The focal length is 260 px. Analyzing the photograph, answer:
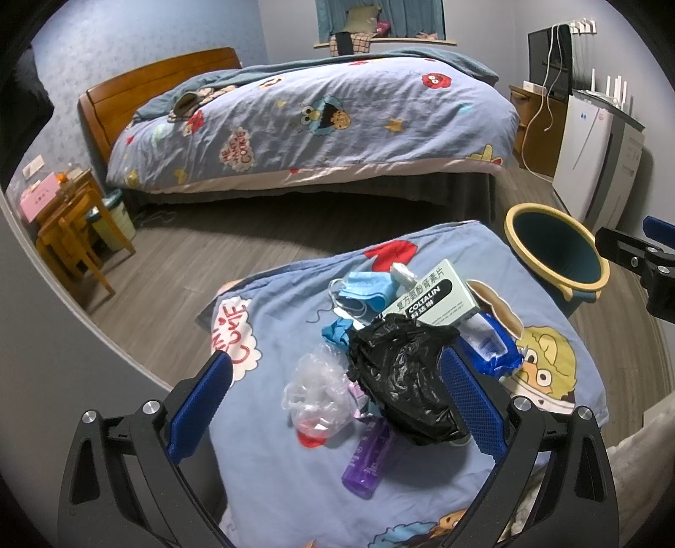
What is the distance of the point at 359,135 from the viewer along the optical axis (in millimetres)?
599

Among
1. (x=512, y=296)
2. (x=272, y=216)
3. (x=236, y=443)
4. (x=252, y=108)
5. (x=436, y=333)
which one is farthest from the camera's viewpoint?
(x=272, y=216)

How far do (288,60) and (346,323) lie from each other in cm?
351.0

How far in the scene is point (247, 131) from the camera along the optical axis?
0.710 m

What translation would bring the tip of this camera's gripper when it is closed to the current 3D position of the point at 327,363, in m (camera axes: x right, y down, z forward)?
(-0.011, 0.054, 0.131)

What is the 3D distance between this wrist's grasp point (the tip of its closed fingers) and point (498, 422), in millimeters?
87

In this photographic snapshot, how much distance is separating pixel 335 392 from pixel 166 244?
111.2cm

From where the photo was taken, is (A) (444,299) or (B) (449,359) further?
(A) (444,299)

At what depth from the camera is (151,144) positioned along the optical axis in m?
0.893

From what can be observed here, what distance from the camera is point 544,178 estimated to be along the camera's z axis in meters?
1.086

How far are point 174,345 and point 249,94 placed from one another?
0.833 m

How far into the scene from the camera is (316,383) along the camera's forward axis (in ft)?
0.825

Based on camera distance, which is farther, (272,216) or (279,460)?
(272,216)

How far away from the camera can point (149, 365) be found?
1.897ft

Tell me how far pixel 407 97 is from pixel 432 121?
95 millimetres

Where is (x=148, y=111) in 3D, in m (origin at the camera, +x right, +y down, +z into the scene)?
(-1.123, -0.990, 0.986)

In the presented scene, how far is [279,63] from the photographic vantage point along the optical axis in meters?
2.386

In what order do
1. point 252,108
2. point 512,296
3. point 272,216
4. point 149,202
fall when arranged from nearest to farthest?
point 512,296 → point 252,108 → point 272,216 → point 149,202

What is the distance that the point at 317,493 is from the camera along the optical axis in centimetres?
19.5

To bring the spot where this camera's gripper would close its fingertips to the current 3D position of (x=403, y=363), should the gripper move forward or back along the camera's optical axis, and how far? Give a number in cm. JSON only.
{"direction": "forward", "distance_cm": 5.4}

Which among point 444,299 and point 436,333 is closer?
point 436,333

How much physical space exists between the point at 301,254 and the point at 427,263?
0.488 m

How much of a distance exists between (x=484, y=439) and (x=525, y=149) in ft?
5.446

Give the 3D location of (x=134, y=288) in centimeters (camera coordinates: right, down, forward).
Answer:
(-82.2, 4.0, 81.7)

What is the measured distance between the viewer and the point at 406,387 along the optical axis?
0.564 feet

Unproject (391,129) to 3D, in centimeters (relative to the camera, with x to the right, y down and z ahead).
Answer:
(13.1, -36.5, 55.2)

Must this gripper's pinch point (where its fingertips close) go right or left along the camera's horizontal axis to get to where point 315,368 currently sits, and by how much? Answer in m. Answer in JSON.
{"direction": "left", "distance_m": 0.023}
